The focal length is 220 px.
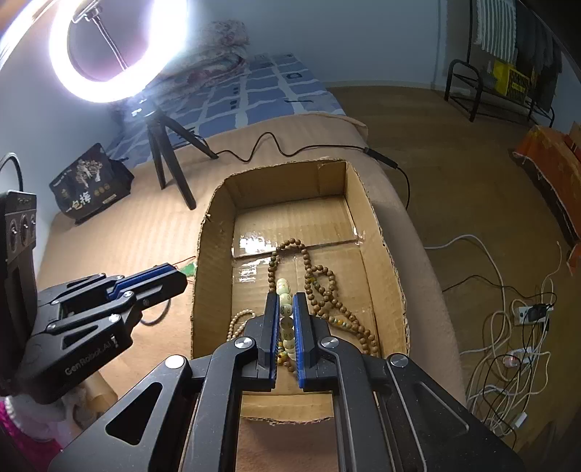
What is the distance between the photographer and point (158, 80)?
71.7cm

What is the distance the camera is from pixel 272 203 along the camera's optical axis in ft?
1.004

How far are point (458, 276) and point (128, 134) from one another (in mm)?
1364

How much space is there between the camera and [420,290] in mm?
223

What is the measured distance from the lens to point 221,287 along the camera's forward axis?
234 millimetres

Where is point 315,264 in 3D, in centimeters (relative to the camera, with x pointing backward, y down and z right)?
(-25.1, 2.6, 3.3)

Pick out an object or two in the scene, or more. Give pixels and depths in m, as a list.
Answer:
- cardboard box (214, 261): 0.236 m
- wooden beads (320, 287): 0.231 m

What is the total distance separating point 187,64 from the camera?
2.272 feet

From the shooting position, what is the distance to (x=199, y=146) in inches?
15.03

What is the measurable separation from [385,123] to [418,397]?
121.7 cm

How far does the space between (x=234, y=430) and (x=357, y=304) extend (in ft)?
0.645

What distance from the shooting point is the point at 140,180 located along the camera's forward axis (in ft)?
1.453

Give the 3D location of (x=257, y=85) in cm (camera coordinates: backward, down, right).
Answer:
(-68.8, -58.8, -10.6)

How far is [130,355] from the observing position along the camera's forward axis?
0.224m

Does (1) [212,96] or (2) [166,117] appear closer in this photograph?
(2) [166,117]

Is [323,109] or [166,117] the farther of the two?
[323,109]

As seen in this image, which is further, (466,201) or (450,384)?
(466,201)

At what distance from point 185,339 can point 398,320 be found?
0.230 metres
